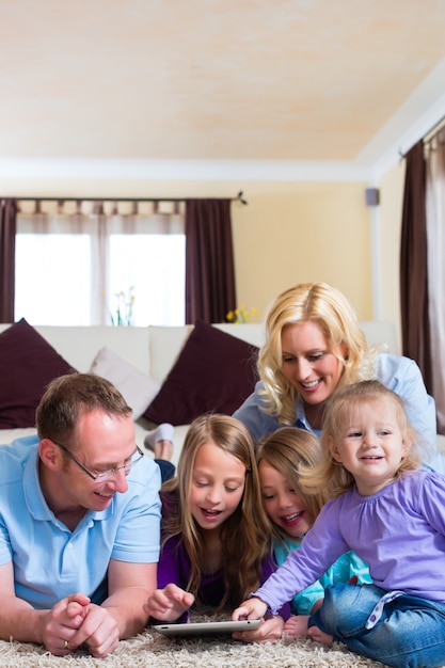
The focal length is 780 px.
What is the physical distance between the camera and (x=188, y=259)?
24.2ft

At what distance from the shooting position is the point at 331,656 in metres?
1.52

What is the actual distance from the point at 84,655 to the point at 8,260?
6083mm

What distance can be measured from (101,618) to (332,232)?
6443 millimetres

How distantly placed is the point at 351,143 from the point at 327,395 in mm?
4964

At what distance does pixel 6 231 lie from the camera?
7.26 m

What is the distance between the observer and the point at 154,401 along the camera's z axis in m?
3.72

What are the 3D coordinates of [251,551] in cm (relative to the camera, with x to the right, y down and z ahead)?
(7, 53, 191)

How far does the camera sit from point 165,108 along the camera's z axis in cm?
594

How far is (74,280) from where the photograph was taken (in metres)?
7.32

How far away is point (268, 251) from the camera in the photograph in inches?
299

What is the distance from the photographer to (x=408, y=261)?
20.5ft

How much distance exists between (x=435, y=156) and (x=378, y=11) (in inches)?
71.6

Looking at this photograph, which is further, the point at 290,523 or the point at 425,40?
the point at 425,40

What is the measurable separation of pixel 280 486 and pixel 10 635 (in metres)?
0.75

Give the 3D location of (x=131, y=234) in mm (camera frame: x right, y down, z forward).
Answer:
(-869, -956, 7469)

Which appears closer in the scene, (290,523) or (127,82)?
(290,523)

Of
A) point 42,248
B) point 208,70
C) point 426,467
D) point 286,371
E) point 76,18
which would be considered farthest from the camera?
point 42,248

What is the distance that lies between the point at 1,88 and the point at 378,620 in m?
5.00

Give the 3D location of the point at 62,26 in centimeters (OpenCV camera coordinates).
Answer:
(-92, -177, 448)

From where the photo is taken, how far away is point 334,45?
4766mm

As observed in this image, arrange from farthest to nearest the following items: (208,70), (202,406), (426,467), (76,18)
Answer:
1. (208,70)
2. (76,18)
3. (202,406)
4. (426,467)

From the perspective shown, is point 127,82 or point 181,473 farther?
point 127,82
